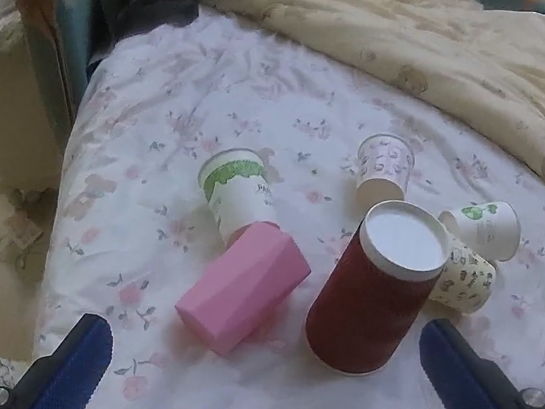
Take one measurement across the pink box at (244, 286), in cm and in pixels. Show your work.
True size ≈ 5.5 cm
Edge pixels: (216, 259), (270, 312)
Size in pixels = √((270 − 216)² + (312 − 259)²) = 76 px
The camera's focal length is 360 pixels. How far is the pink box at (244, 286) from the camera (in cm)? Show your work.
Depth = focal length × true size / size in pixels = 360 × 5.5 / 76 = 26.1 cm
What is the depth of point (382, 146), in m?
0.381
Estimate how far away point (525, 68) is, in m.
0.612
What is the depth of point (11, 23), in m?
0.535
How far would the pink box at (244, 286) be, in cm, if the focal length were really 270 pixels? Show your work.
Depth = focal length × true size / size in pixels = 270 × 5.5 / 76 = 19.5 cm
